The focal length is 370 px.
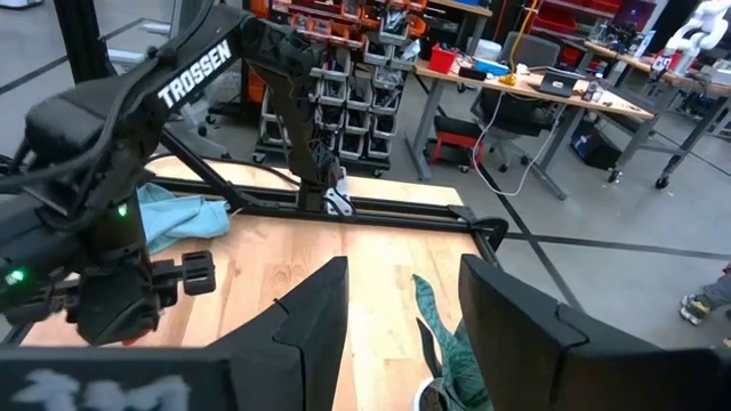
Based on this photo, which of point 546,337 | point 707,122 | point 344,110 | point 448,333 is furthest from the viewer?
point 707,122

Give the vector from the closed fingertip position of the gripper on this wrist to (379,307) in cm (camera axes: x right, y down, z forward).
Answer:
(1.0, 14.9, 51.0)

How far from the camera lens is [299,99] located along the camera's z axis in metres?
0.533

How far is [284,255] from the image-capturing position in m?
0.669

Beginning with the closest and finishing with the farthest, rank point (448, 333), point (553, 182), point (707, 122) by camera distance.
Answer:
point (448, 333) < point (553, 182) < point (707, 122)

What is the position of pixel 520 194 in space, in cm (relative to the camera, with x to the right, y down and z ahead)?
(121.3, -10.5, 292.2)

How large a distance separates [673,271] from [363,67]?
2496mm

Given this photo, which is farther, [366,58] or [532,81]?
[532,81]

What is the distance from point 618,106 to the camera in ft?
8.673

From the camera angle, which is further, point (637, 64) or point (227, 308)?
point (637, 64)

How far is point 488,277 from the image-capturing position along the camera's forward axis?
8.7cm

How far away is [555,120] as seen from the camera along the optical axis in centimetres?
305.9

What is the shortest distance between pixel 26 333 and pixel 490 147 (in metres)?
3.375

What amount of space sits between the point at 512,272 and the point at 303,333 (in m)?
2.262

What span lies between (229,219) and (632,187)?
3946 millimetres

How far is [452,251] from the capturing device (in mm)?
780

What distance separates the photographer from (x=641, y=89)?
345.9cm

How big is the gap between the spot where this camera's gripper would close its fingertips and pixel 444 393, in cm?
30.7

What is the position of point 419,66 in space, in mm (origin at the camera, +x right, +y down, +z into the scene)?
(328, -889, 2315)

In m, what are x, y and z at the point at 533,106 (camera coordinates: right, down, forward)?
(1.346, -0.819, 2.967)

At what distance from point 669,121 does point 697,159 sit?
39.12 inches

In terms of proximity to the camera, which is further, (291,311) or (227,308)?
(227,308)

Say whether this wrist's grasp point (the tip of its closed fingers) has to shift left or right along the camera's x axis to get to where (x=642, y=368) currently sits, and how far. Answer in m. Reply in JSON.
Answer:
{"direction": "right", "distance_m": 0.022}

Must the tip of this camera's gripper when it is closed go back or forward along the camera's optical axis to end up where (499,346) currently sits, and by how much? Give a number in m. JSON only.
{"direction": "back", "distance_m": 0.031}

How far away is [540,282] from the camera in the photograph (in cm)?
210.8

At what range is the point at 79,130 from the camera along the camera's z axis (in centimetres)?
27.3

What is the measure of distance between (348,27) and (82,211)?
2.163 metres
